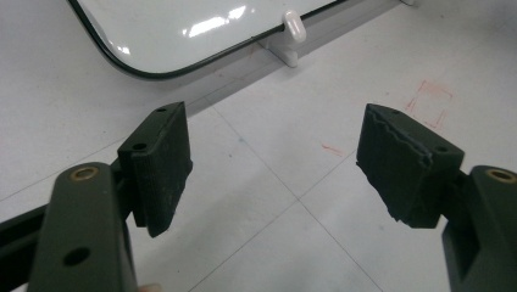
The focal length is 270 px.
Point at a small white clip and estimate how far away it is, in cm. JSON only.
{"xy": [278, 44], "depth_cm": 19.6}
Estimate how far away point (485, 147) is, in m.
0.182
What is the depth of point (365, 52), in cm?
22.4
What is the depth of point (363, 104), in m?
0.191
